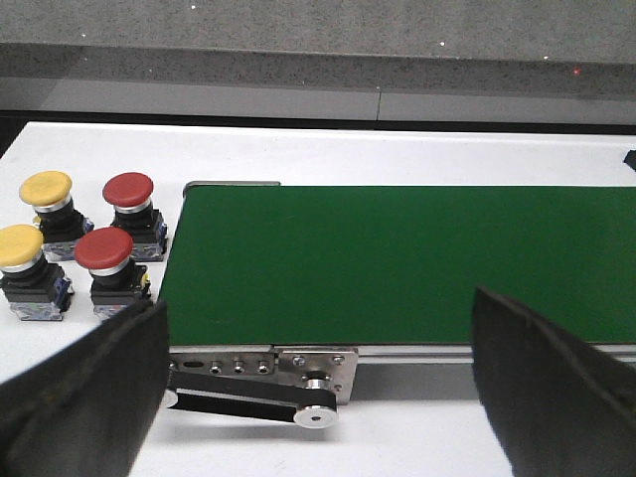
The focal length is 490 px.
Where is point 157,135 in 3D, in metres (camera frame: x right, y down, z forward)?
(-0.186, -0.093, 0.565)

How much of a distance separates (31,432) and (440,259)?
0.313m

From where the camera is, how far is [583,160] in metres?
0.556

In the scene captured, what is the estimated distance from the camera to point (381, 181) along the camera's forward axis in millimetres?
520

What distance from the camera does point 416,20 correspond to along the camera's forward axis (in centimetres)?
58.7

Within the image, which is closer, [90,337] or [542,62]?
[90,337]

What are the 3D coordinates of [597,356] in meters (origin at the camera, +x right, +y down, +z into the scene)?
(0.045, 0.022, 0.079)

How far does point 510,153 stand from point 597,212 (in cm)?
18.3

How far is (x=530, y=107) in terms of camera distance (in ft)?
1.890

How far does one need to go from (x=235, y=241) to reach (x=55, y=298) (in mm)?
144

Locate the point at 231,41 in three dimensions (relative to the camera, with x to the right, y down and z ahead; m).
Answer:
(-0.095, -0.190, 0.530)

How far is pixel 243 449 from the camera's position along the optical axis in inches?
12.47

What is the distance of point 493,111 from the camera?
580mm

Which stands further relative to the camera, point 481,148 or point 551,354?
point 481,148

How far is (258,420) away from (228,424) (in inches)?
0.81

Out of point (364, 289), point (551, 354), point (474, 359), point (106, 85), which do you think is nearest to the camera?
point (551, 354)

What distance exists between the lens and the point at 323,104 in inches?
22.48

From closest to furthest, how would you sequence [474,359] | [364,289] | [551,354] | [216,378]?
[551,354], [474,359], [216,378], [364,289]

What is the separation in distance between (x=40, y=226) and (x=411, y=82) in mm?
393

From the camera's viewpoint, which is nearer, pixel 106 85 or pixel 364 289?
pixel 364 289

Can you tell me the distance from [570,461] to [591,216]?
1.180 feet

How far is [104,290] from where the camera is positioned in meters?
0.358

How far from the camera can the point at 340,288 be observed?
1.074 feet
